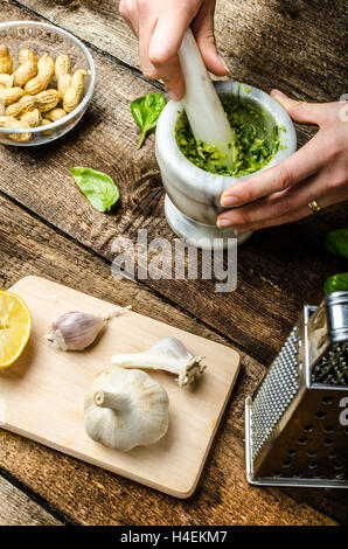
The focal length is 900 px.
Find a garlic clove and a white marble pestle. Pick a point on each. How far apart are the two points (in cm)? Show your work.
Garlic clove: pixel (165, 360), depth ≈ 74.2 cm
White marble pestle: pixel (204, 102), depth ≈ 71.5 cm
Offset across the image ≈ 21.0 cm
Depth offset = 74.2 − 71.5 = 2.7 cm
Total distance = √(offset across the image² + depth offset²) = √(21.0² + 2.7²) = 21.2 cm
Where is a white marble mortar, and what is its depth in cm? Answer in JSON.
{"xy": [206, 185], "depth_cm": 70.4}
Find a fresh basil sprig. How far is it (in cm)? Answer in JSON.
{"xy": [147, 112], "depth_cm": 86.4}
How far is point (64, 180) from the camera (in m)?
0.844
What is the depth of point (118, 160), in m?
0.855
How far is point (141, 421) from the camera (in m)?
0.706
